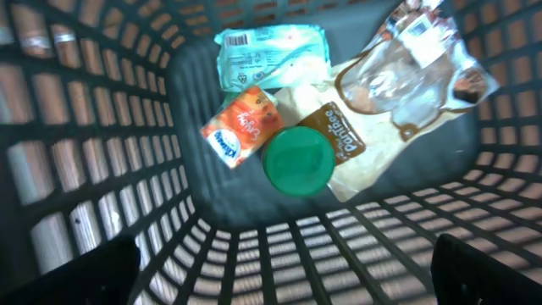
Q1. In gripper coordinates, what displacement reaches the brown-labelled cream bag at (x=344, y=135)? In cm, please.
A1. 8.5 to the right, 5.2 down, 23.1 forward

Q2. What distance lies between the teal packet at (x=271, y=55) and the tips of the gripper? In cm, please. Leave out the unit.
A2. 24.7

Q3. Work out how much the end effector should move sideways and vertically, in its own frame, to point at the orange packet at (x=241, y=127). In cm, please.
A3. 3.1 to the left, 2.9 down

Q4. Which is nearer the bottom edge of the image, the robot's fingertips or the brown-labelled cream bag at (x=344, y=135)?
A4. the robot's fingertips

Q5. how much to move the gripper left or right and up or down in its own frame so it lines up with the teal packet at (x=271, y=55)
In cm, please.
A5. 0.1 to the left, 3.6 up

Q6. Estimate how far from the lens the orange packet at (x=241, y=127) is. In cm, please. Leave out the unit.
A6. 28.5

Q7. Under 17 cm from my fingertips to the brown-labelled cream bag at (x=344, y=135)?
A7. no

